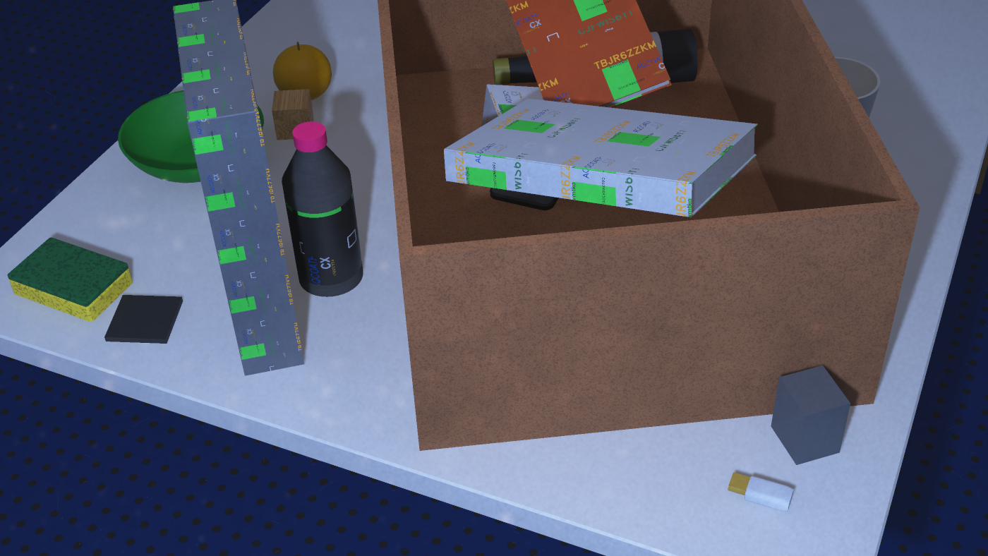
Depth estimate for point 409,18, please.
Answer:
about 59.6 inches
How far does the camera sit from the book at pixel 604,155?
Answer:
about 42.6 inches
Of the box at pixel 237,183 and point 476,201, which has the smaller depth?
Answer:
the box at pixel 237,183
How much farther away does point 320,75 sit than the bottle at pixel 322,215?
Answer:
about 11.4 inches
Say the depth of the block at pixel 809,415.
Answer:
about 41.8 inches
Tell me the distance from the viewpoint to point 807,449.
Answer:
about 42.9 inches
